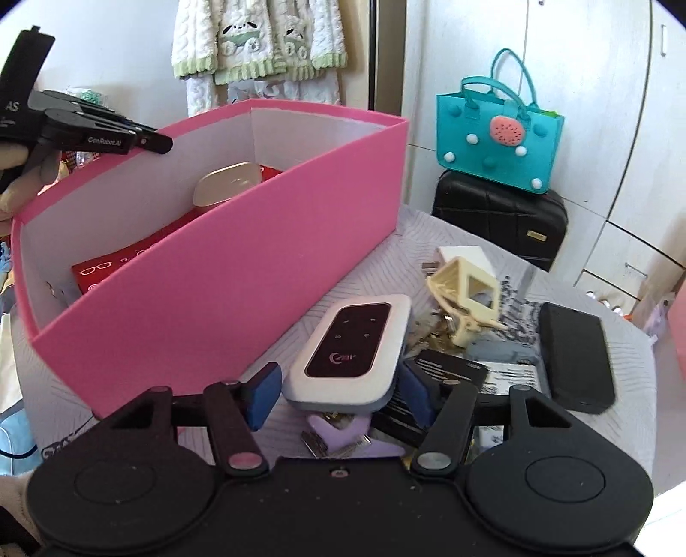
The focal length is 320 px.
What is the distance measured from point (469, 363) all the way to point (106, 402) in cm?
20.3

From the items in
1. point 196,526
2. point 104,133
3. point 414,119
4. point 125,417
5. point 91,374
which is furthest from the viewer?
point 414,119

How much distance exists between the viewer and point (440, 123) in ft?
2.22

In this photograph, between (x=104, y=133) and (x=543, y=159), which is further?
(x=543, y=159)

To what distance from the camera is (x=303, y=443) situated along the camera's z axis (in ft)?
0.56

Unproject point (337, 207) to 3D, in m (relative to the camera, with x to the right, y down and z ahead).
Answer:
(-0.001, -0.060, 0.203)

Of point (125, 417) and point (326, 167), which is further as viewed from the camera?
point (326, 167)

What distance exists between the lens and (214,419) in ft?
0.23

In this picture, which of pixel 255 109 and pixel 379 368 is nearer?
pixel 379 368

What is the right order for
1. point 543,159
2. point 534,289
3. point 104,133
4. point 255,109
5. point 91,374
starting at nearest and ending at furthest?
point 91,374 → point 104,133 → point 534,289 → point 255,109 → point 543,159

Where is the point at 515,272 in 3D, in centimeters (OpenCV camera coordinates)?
(16.6, -2.4, 26.9)

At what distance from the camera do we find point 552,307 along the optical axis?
8.59 inches

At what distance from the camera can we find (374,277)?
0.867ft

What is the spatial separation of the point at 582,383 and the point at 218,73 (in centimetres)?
107.5

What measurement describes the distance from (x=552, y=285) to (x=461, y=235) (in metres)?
0.10

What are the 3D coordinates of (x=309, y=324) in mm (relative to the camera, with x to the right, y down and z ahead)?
(-21, 19, 230)

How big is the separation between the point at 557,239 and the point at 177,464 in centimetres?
83.7

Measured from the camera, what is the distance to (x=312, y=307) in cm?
24.2

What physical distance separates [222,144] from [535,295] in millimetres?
361

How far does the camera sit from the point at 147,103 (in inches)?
41.97

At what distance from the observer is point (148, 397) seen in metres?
0.08

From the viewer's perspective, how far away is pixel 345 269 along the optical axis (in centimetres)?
25.6

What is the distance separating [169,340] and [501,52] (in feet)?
3.15
